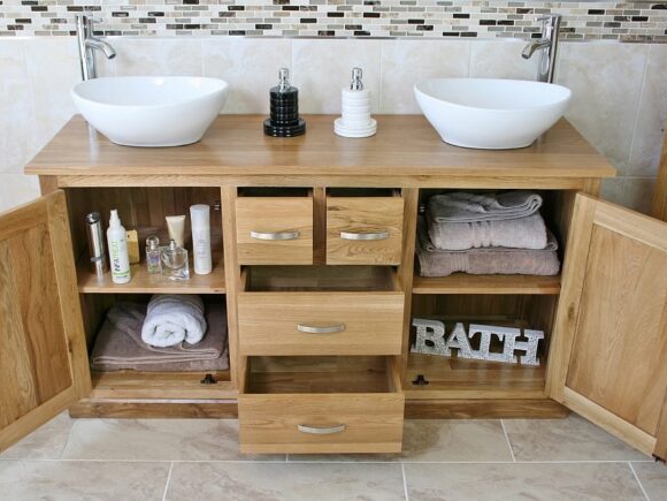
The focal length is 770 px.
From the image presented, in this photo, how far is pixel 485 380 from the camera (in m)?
2.15

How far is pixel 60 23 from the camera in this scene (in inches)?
84.3

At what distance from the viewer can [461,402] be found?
2.13 m

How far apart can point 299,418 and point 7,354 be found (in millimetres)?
701

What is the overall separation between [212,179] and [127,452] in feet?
2.49

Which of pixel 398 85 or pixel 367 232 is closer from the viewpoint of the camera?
pixel 367 232

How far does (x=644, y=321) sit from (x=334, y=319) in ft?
2.35

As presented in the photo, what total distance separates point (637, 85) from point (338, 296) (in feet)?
3.75

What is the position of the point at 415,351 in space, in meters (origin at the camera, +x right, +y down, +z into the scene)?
(0.24, 0.29, 2.23)

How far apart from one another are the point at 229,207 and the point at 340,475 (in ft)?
2.37

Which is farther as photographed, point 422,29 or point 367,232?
point 422,29

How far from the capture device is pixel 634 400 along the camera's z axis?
186cm

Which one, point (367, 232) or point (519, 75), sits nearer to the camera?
point (367, 232)

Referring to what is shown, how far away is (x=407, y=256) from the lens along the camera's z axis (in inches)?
75.8

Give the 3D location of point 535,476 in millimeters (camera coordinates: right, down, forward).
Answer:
(508, 568, 1942)

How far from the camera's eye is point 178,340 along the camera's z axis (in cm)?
214

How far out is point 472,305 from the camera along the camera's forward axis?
2428 millimetres

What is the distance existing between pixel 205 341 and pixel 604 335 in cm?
106

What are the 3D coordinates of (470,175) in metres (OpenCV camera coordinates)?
(0.33, -0.18, 1.83)

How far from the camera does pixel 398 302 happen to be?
1.80 meters

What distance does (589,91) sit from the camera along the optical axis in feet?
7.37
